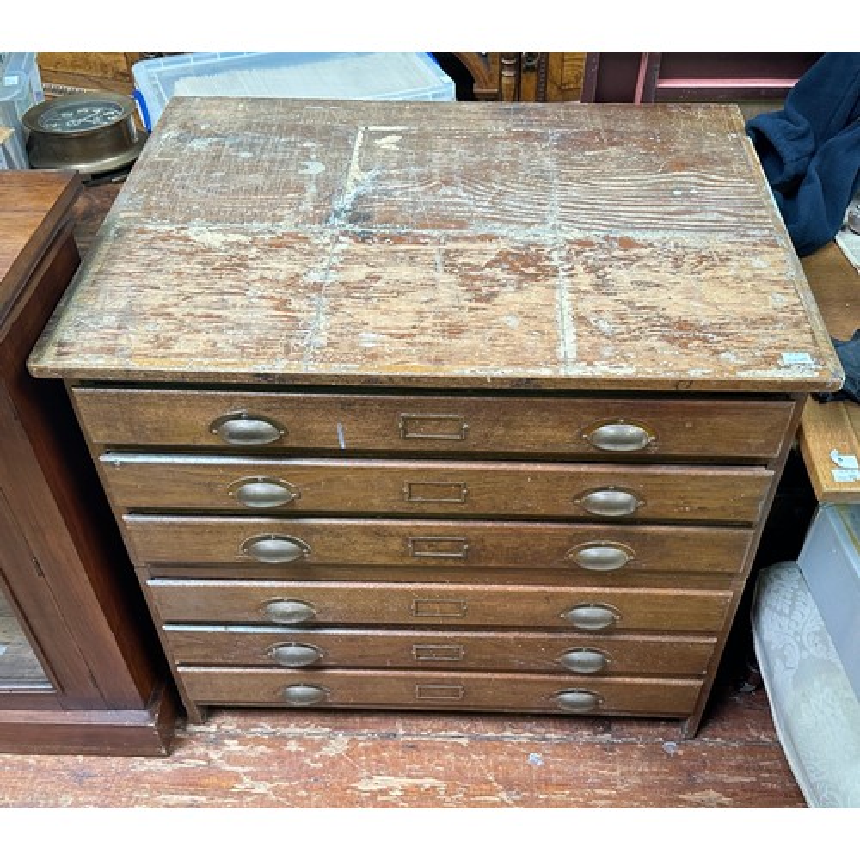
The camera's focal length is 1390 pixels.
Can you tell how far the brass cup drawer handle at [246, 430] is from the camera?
approximately 5.7 feet
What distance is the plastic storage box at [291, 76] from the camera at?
approximately 8.4 feet
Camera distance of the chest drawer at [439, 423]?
approximately 5.6 feet
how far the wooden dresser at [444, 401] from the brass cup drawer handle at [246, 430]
approximately 0.8 feet
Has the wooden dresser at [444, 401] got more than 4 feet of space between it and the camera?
yes
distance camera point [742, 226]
approximately 6.1 feet
